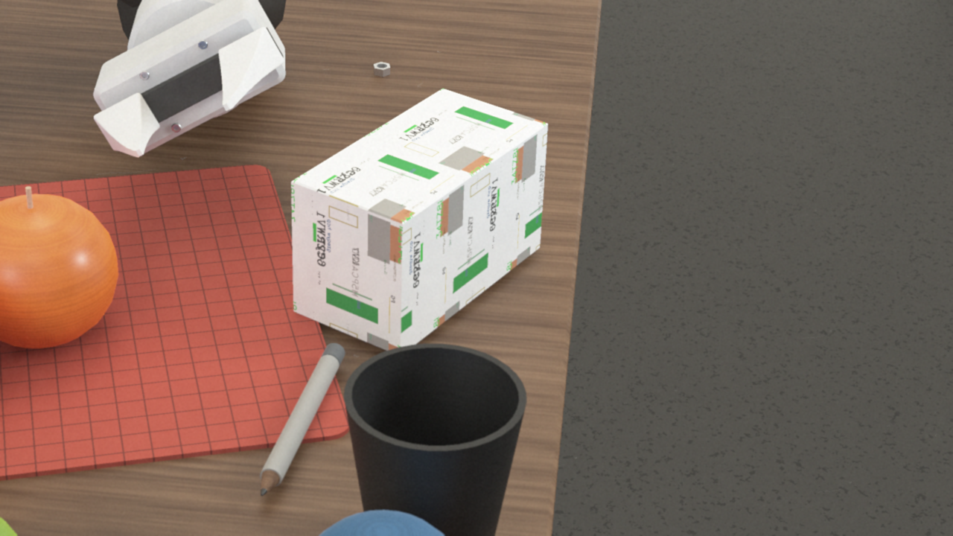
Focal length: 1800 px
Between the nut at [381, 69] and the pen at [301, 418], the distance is 36.8 centimeters.
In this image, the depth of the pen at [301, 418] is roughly 78.9 centimeters.
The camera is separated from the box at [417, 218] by 81.8 centimeters.
